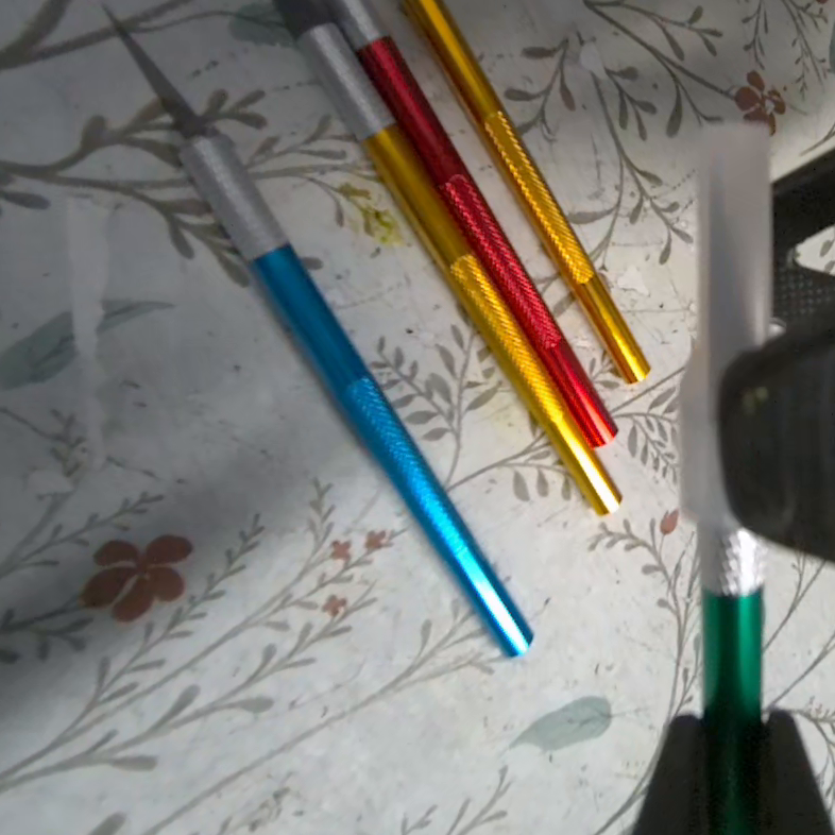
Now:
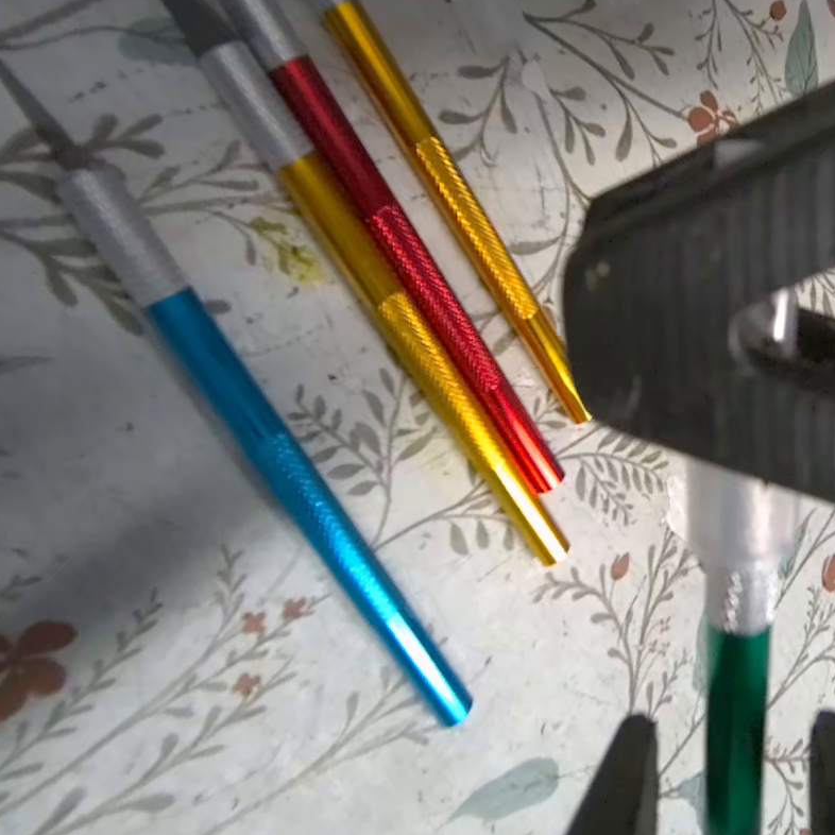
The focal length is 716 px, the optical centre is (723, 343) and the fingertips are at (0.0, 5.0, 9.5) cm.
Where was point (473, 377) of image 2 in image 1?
[534, 335]
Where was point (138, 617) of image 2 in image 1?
[244, 538]
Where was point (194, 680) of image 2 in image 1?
[290, 598]
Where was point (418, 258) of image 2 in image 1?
[485, 223]
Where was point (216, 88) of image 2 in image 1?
[311, 66]
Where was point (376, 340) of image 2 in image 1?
[448, 298]
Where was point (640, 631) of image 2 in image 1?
[688, 585]
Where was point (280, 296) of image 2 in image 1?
[365, 256]
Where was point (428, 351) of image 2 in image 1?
[494, 309]
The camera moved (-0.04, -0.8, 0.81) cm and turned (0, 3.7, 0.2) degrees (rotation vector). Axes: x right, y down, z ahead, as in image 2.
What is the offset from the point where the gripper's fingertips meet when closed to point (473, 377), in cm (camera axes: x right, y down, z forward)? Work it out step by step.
Same point in image 1: (534, 335)
Lens distortion: small
Corrected for the turn = (534, 335) rotated by (0, -3.7, -0.2) degrees = (484, 336)
Disparity in y = 336 - 377 = -41 px
Pixels from centre = 336 - 343 = -7 px
Depth = (focal length * move down - pixels from centre * move ahead) / disparity = (716 * (-0.8) - (-7) * 0.81) / (-41) = (-572.8 - (-5.67)) / (-41) = -567.13 / (-41) = 13.8 cm
Right of the camera = (x - centre x) * depth / focal length = (473 - 723) * 13.8 / 716 = -4.8 cm
Down from the camera = (y - centre y) * depth / focal length = (377 - 343) * 13.8 / 716 = 0.7 cm
From the fingertips = (right, down, depth) - fingertips = (-4.8, 0.7, 13.8) - (0.0, 5.0, 9.5) = (-4.8, -4.3, 4.3) cm
Between the fingers? no
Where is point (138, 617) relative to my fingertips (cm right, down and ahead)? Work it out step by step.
Same point in image 1: (244, 538)
Lens distortion: small
Corrected for the turn = (244, 538) rotated by (0, -3.7, -0.2) degrees = (175, 549)
Disparity in y = 549 - 617 = -68 px
Pixels from centre = 549 - 343 = 206 px
Depth = (focal length * move down - pixels from centre * move ahead) / disparity = (716 * (-0.8) - 206 * 0.81) / (-68) = (-572.8 - 166.86) / (-68) = -739.66 / (-68) = 10.9 cm
Right of the camera ~ -8.9 cm
Down from the camera ~ 3.9 cm
From the fingertips = (right, down, depth) - fingertips = (-8.9, 3.9, 10.9) - (0.0, 5.0, 9.5) = (-8.9, -1.1, 1.4) cm
Between the fingers? no
